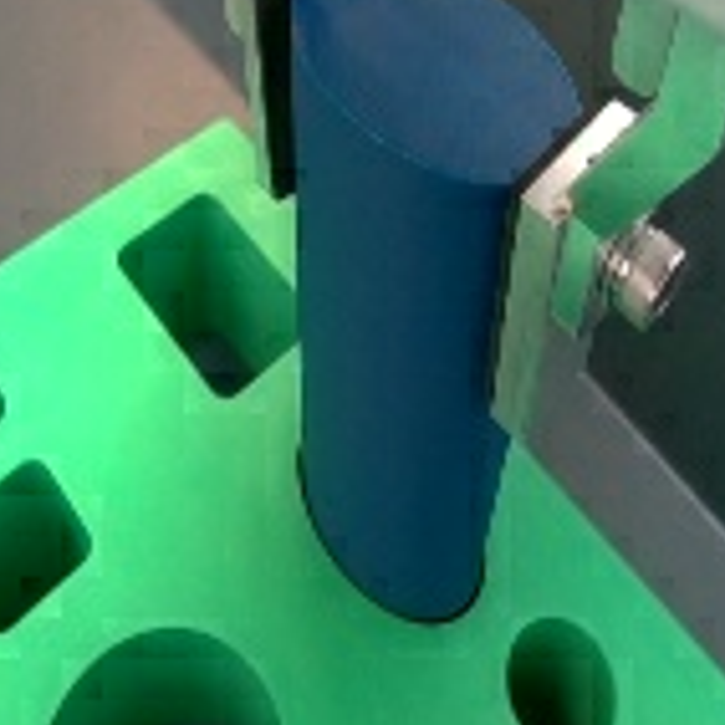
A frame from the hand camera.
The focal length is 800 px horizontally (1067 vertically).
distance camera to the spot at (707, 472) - 0.269 meters
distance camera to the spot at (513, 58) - 0.135 meters
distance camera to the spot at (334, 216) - 0.135 meters
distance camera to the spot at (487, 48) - 0.136 meters
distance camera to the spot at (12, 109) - 0.327 meters
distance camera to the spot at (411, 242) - 0.127 meters
